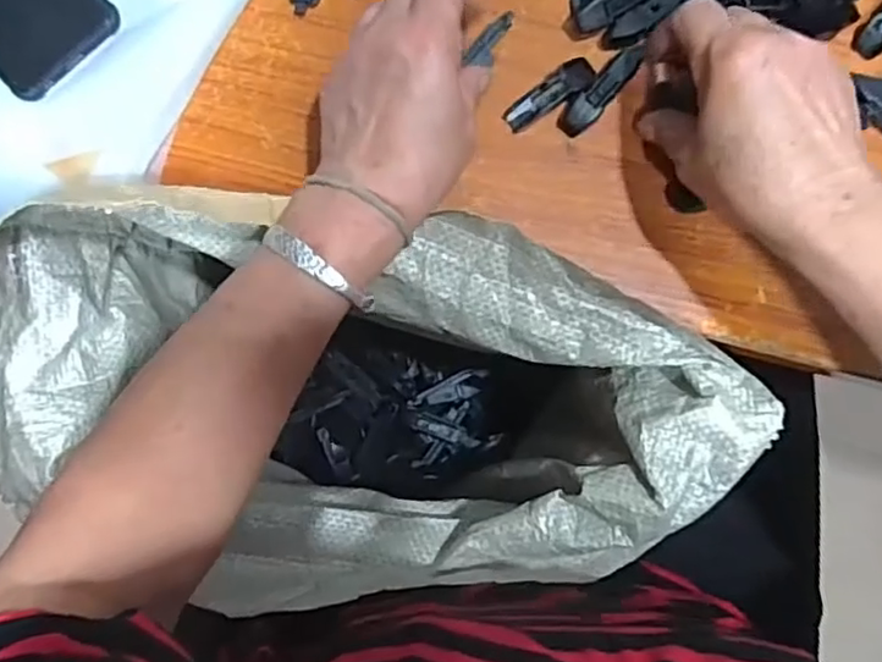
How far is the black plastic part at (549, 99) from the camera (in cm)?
40.5
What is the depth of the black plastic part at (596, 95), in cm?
40.6
